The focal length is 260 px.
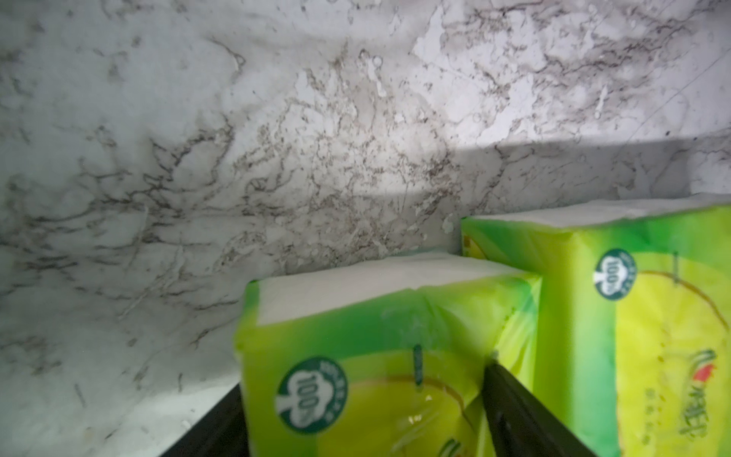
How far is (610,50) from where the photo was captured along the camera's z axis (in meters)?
0.14

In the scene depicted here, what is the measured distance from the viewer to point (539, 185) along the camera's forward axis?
14.0 cm

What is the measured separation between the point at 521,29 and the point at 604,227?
10.1 centimetres

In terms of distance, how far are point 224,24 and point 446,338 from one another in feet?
0.43

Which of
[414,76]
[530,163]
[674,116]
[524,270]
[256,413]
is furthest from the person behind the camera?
[674,116]

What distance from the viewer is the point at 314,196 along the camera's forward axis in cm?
11.1

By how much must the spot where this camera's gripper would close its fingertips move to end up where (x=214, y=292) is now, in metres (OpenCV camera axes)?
(-0.066, -0.027, 0.010)

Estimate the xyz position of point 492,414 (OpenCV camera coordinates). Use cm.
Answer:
(3.9, 5.5, 8.3)

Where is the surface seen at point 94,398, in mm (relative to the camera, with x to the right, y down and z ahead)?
(-109, 60, 99)

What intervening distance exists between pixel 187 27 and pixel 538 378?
0.17 m

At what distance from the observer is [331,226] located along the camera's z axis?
4.51 inches

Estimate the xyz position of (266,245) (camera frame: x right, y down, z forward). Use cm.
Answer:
(-4.5, 0.6, 10.9)

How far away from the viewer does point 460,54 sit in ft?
0.39

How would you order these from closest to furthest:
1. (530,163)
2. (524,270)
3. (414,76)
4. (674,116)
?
(524,270), (414,76), (530,163), (674,116)

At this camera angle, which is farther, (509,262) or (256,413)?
(509,262)

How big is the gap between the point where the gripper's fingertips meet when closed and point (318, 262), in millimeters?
49

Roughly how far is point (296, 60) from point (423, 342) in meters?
0.11

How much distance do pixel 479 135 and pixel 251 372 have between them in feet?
0.43

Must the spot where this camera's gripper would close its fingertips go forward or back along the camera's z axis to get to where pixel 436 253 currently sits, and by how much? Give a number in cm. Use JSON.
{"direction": "forward", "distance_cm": 3.2}

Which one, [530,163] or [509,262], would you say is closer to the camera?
[509,262]

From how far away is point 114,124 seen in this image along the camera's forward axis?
91mm

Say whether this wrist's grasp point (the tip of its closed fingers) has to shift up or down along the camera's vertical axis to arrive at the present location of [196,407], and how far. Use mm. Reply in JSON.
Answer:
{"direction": "down", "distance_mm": 20}

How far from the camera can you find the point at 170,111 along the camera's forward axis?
0.10 m

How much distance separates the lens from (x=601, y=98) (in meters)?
0.14

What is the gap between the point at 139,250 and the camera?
9.7 centimetres

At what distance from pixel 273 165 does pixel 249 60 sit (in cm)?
3.8

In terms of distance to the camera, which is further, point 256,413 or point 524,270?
point 524,270
